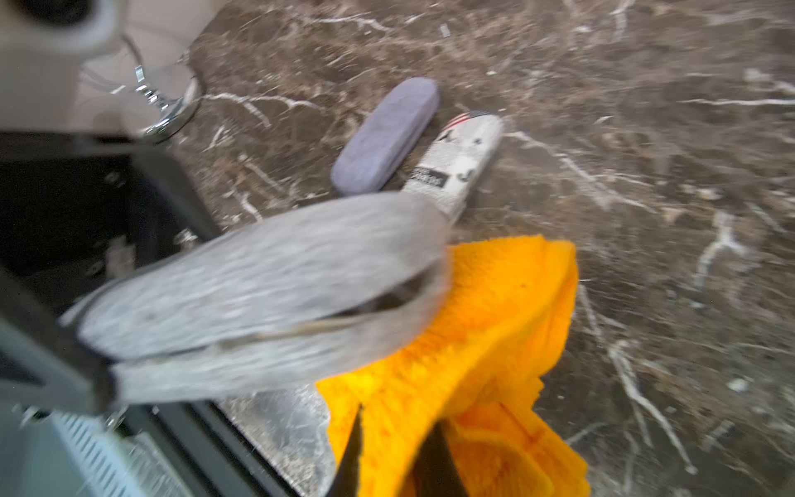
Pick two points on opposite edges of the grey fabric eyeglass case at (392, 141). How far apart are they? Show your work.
Real size ≈ 6.0 cm
Opposite edges: (365, 120), (407, 153)
Apparent size = √((407 - 365)² + (153 - 120)²) = 53 px
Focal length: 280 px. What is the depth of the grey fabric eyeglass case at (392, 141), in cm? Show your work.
Distance from the camera = focal length · real size / apparent size = 280 · 6.0 / 53 = 31.7 cm
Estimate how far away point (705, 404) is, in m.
0.20
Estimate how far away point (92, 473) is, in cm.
29.2
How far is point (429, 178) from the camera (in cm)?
27.5
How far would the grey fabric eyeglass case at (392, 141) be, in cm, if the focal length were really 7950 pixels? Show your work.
Distance from the camera = focal length · real size / apparent size = 7950 · 6.0 / 53 = 900.0 cm
